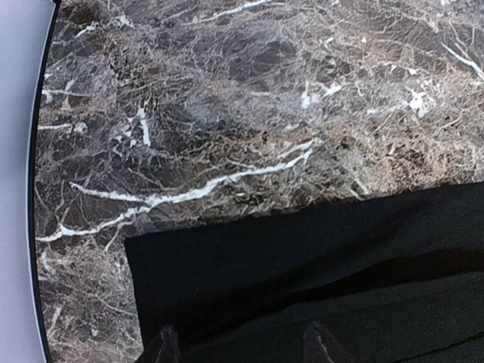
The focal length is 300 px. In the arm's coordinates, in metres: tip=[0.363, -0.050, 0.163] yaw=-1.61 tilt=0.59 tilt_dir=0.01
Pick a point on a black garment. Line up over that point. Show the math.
Black garment: at (410, 276)
Where the gripper would land: (247, 276)
Error right in the picture ≈ 0.147 m
Error up in the picture ≈ -0.010 m
Picture right, in the arm's axes = (cos(yaw), sin(yaw)) = (cos(-1.61), sin(-1.61)) = (-0.039, -0.999)
Picture up, in the arm's axes = (-sin(yaw), cos(yaw)) = (0.999, -0.039)
Move = error right · picture right + error up · picture up = 0.147 · (-0.039, -0.999) + (-0.010) · (0.999, -0.039) = (-0.016, -0.146) m
New position = tip + move = (0.363, -0.050) + (-0.016, -0.146) = (0.347, -0.196) m
Distance to move = √((-0.016)² + (-0.146)²) = 0.147 m
Lined up already (within 0.02 m)? 0.147 ≥ 0.02, so no
